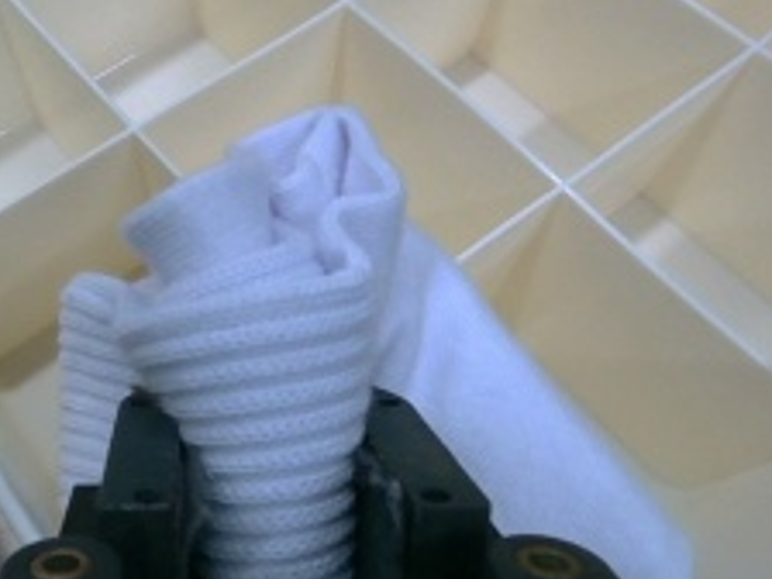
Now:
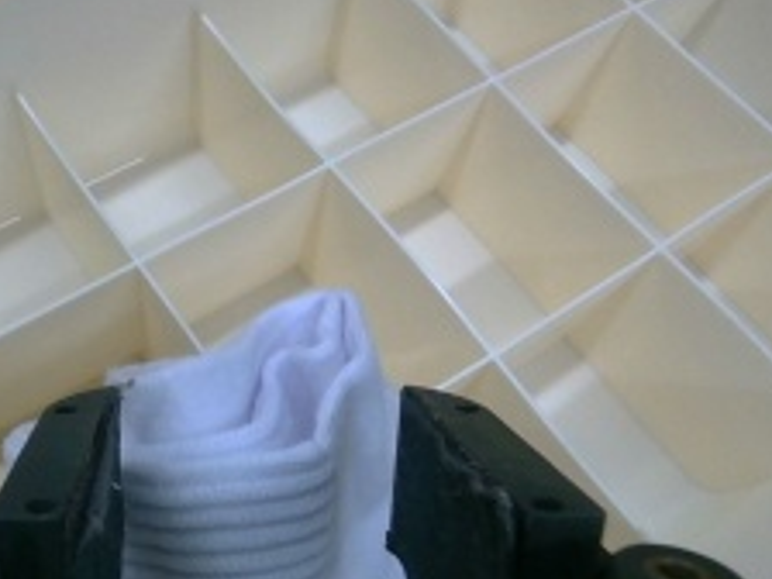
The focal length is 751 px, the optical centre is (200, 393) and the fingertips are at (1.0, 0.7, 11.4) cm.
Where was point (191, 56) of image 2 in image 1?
out of view
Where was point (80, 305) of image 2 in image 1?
[75, 179]
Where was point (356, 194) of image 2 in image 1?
[381, 30]
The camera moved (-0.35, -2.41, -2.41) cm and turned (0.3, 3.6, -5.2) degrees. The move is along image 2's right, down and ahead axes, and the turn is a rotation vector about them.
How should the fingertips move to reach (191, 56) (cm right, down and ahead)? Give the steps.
Same point in image 1: out of view, so can't triangulate
Depth by eye ≈ 21.8 cm
Right of the camera = (x − centre x) × depth ÷ focal length = (191 − 200) × 21.8 ÷ 751 = -0.3 cm
Down from the camera = (y − centre y) × depth ÷ focal length = (56 − 393) × 21.8 ÷ 751 = -9.8 cm
From the fingertips = (right, down, depth) − fingertips = (-0.3, -9.8, 21.8) − (1.0, 0.7, 11.4) = (-1.3, -10.5, 10.4) cm
Would the fingertips close on that exact spot? no
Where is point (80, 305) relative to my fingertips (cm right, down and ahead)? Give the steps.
Same point in image 1: (75, 179)
Lens distortion: small
With the camera's turn undone = (75, 179) rotated by (-0.3, -3.6, 5.2) degrees = (46, 168)
Parallax in y = 168 − 305 = -137 px
Pixels from centre = 168 − 393 = -225 px
Depth = (focal length × move down − pixels from centre × move ahead) ÷ parallax = (751 × (-2.41) − (-225) × (-2.41)) ÷ (-137) = (-1809.91 − 542.25) ÷ (-137) = -2352.16 ÷ (-137) = 17.2 cm
Right of the camera = (x − centre x) × depth ÷ focal length = (80 − 200) × 17.2 ÷ 751 = -2.7 cm
Down from the camera = (y − centre y) × depth ÷ focal length = (305 − 393) × 17.2 ÷ 751 = -2.0 cm
From the fingertips = (right, down, depth) − fingertips = (-2.7, -2.0, 17.2) − (1.0, 0.7, 11.4) = (-3.7, -2.7, 5.8) cm
Would the fingertips close on that exact spot? no
